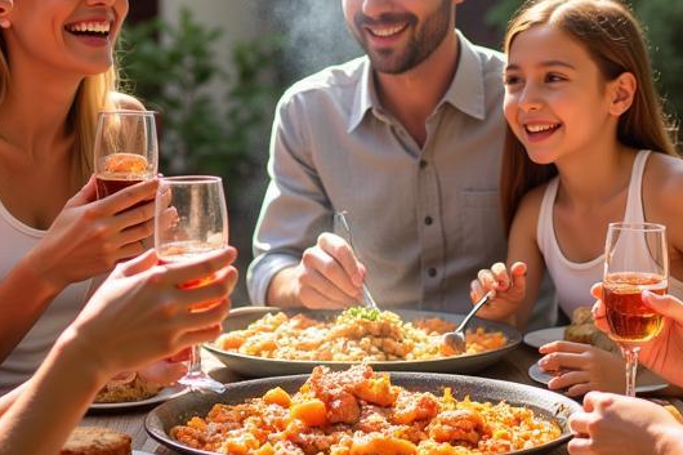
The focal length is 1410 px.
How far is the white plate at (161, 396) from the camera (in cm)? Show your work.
Opposite edges: (91, 405), (186, 387)
True span ≈ 18.3 cm
Span in pixels = √((186 − 91)² + (405 − 387)²) = 97 px
Depth = focal length × true span ÷ span in pixels = 1410 × 18.3 ÷ 97 = 266.0 cm
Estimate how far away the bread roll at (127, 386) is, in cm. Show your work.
Opposite edges: (95, 402), (155, 385)
True span ≈ 11.9 cm
Span in pixels = √((155 − 95)² + (402 − 385)²) = 62 px
Depth = focal length × true span ÷ span in pixels = 1410 × 11.9 ÷ 62 = 270.6 cm
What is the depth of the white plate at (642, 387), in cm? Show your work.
Opposite edges: (528, 374), (669, 386)
True span ≈ 27.6 cm
Span in pixels = √((669 − 528)² + (386 − 374)²) = 142 px
Depth = focal length × true span ÷ span in pixels = 1410 × 27.6 ÷ 142 = 274.1 cm
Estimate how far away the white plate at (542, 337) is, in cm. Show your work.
Opposite edges: (523, 343), (565, 333)
True span ≈ 9.6 cm
Span in pixels = √((565 − 523)² + (343 − 333)²) = 43 px
Depth = focal length × true span ÷ span in pixels = 1410 × 9.6 ÷ 43 = 314.8 cm
